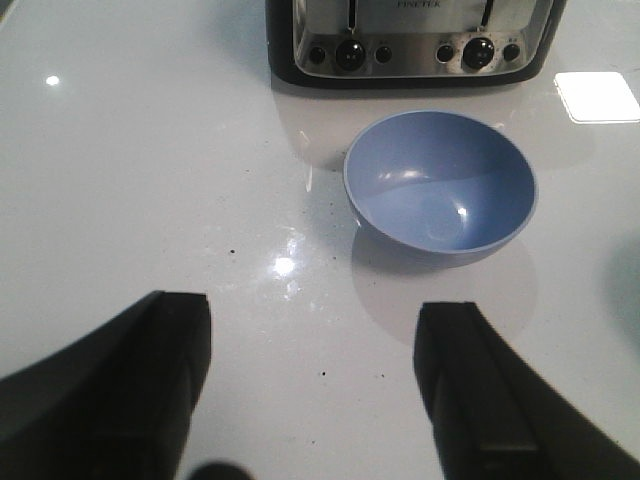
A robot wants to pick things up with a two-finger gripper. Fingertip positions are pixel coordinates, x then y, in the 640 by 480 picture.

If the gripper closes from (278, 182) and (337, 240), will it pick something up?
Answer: No

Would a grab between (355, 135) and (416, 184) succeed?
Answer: Yes

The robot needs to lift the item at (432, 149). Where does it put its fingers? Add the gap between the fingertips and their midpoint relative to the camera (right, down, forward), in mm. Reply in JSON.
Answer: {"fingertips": [[356, 262], [388, 231]], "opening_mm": 36, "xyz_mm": [37, 20, 346]}

